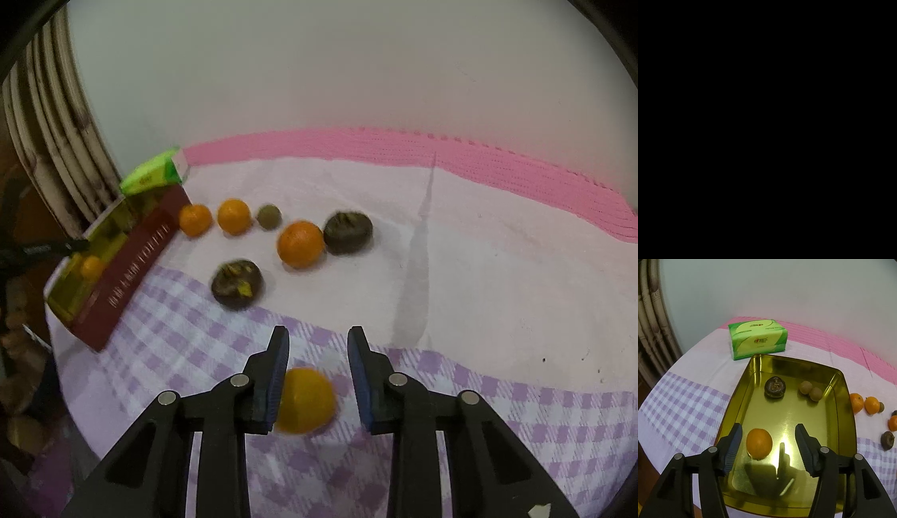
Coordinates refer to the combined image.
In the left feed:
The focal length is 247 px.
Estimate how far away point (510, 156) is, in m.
0.280
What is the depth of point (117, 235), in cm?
32.3
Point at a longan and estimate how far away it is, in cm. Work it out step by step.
Pixel: (268, 216)
Endpoints: (258, 222), (280, 211)
Size in the image = sqrt((280 - 258)^2 + (222 - 211)^2) = 25 px
True size: about 2.5 cm
Depth = focal length * true size / size in the image = 247 * 2.5 / 25 = 24.7 cm
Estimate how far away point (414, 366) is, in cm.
12.3
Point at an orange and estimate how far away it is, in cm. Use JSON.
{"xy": [305, 401], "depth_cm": 9.8}
